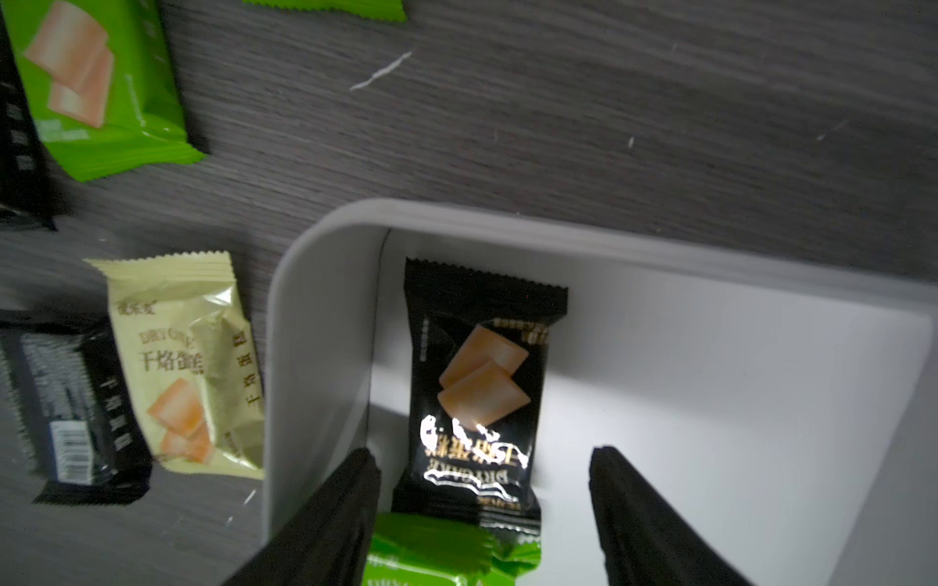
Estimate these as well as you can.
To line up on the black packet at pixel (x=477, y=386), the camera view shows the gripper should go up.
Projected onto the approach axis, the distance from the fingertips to the black packet at pixel (x=477, y=386) comes to 0.018 m.
